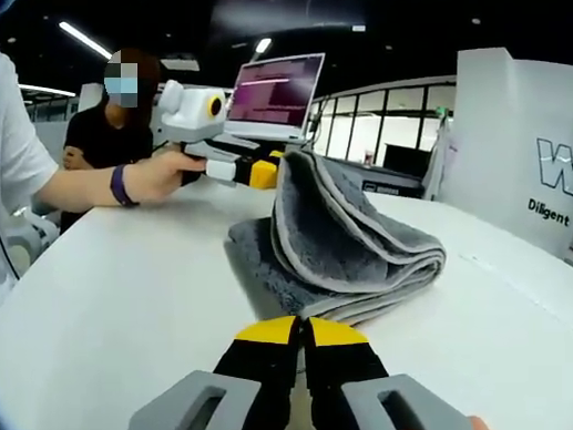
<question>Measure the straight-line distance from the point at (382, 192) to the open laptop at pixel (276, 90). Answer in m. Answer in JSON.</question>
<answer>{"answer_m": 2.04}</answer>
<question>Given the point at (438, 96) and the point at (298, 98), return the one farther from the camera. Answer in JSON.</question>
<answer>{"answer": "point at (438, 96)"}</answer>
<question>Kindly provide the distance between the point at (450, 132) and the point at (438, 96). Answer in m. Answer in JSON.</question>
<answer>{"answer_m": 1.44}</answer>
<question>Depth to the point at (452, 174), please. Answer in m. Answer in JSON.</question>
<answer>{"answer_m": 2.18}</answer>
